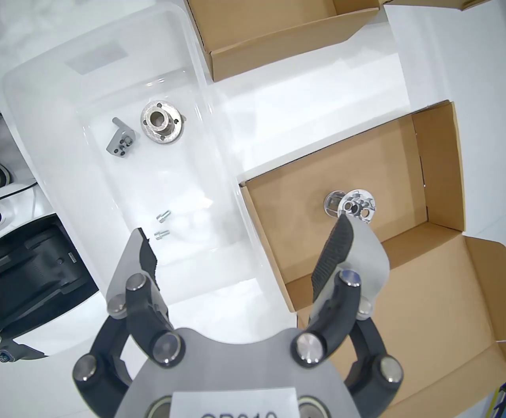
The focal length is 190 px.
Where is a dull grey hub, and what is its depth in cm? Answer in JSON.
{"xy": [162, 127], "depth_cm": 25.5}
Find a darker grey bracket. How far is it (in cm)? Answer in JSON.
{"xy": [121, 144], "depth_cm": 26.0}
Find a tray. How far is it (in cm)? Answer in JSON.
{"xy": [48, 119], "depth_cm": 25.4}
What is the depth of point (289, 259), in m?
0.336
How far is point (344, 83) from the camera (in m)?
0.285
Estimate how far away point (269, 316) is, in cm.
36.8
